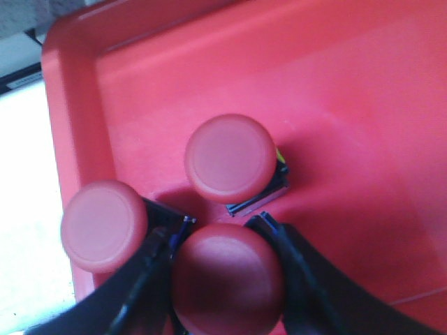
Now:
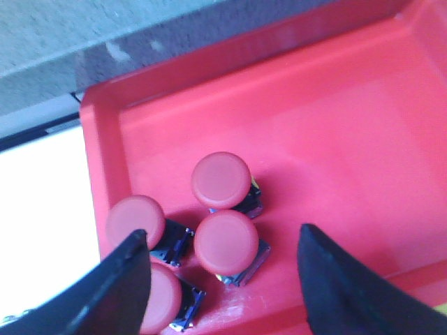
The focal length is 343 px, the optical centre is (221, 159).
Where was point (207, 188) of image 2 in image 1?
[209, 171]
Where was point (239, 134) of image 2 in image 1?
[254, 85]
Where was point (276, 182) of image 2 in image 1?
[305, 150]
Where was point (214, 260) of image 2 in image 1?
hidden
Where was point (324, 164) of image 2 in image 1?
[373, 124]
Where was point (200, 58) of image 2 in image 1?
out of view
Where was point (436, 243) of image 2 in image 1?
out of view
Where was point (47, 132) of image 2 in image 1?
[10, 88]
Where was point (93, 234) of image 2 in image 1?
hidden
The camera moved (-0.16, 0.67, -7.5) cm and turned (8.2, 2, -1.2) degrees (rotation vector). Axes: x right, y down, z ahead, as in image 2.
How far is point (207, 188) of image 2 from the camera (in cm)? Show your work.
In image 1: (209, 171)
Lens distortion: small
Without the rotation = (209, 171) rotated by (-8.2, -2, 1.2) degrees = (196, 220)
Disparity in y = 220 - 188 = 32 px
Pixels from centre = 220 - 159 = 61 px
Depth = (focal length * move down - pixels from centre * move ahead) / disparity = (343 * 0.67 - 61 * (-7.5)) / 32 = (229.81 - (-457.5)) / 32 = 687.31 / 32 = 21.5 cm
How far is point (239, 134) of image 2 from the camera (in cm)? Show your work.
In image 1: (254, 85)
Lens distortion: small
Without the rotation = (254, 85) rotated by (-8.2, -2, 1.2) degrees = (242, 136)
Disparity in x = 242 - 239 = 3 px, too small to triangulate
Estimated depth: about 30.9 cm
